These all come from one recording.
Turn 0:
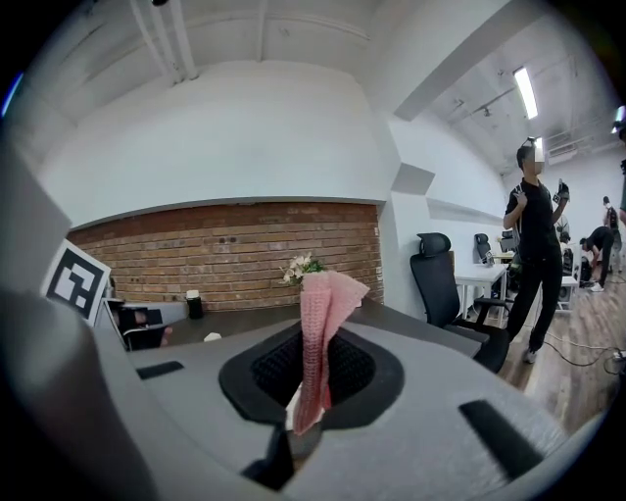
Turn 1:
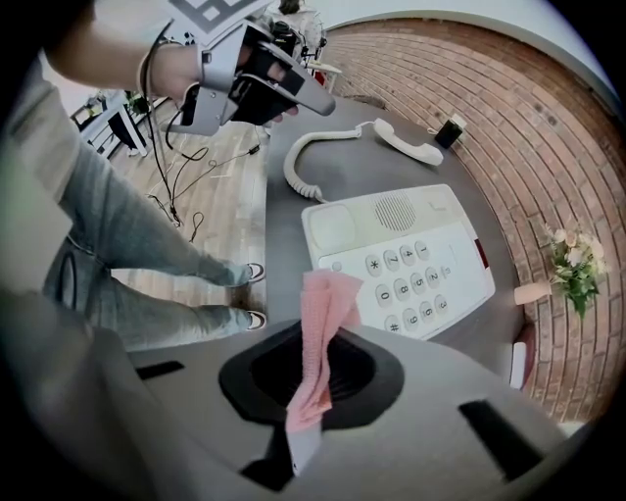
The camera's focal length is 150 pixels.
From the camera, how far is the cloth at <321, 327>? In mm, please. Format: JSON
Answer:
{"value_mm": 84}
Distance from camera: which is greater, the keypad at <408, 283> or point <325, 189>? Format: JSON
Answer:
{"value": "point <325, 189>"}
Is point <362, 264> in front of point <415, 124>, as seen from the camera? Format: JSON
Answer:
{"value": true}
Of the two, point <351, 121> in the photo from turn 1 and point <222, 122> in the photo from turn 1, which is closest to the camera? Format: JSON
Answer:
{"value": "point <222, 122> in the photo from turn 1"}
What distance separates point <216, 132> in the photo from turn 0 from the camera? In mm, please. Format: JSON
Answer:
{"value_mm": 719}
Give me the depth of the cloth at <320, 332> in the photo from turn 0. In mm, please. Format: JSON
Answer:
{"value_mm": 88}
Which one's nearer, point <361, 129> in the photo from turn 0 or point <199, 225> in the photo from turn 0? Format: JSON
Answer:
{"value": "point <199, 225> in the photo from turn 0"}
